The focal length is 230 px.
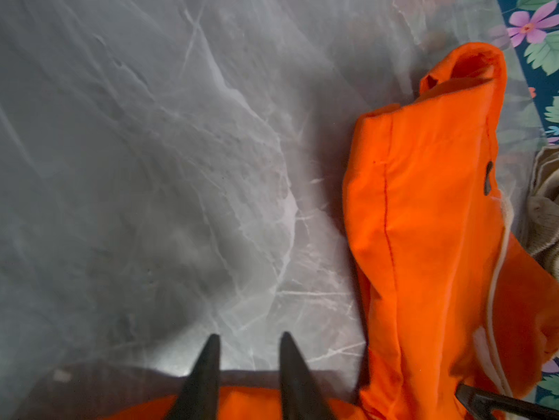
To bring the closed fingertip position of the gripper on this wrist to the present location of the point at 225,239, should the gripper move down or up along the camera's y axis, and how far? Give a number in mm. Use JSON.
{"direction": "up", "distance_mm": 38}

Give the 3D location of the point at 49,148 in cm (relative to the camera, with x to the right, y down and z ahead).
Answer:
(-7.7, -1.9, 7.0)

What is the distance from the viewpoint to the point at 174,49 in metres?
0.093

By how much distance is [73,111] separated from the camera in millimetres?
73

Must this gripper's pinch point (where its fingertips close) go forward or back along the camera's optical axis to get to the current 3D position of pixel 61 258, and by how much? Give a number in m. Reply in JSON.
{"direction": "back", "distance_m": 0.021}

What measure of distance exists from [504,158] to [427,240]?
31.2cm

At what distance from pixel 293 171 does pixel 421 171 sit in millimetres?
63

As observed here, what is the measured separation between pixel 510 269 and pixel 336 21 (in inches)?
14.17

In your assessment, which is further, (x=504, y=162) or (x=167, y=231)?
(x=504, y=162)

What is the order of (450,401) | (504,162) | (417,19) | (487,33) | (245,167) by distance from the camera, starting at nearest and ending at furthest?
(245,167) < (417,19) < (450,401) < (487,33) < (504,162)

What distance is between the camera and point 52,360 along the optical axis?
0.234ft

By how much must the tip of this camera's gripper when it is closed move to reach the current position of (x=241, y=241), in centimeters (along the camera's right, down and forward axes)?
(-0.7, -3.7, 2.1)

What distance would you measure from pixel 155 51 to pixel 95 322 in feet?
0.329

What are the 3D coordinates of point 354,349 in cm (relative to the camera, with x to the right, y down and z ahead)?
(5.1, 9.2, 17.1)

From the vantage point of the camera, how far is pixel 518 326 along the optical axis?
310mm

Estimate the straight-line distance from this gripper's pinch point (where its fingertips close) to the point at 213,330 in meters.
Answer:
0.024

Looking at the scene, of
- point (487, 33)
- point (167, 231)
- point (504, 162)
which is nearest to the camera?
point (167, 231)

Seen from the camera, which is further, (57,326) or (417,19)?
(417,19)

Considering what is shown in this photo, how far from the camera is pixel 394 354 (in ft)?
0.494

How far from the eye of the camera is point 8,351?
65mm

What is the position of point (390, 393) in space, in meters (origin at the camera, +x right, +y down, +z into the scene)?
(0.071, 0.112, 0.161)

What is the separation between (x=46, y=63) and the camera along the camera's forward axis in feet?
0.225

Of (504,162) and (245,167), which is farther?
(504,162)

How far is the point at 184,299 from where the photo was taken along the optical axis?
0.323ft

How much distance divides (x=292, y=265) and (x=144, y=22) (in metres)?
0.124

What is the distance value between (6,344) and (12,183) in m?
0.048

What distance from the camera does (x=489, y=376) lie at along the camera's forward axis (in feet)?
0.945
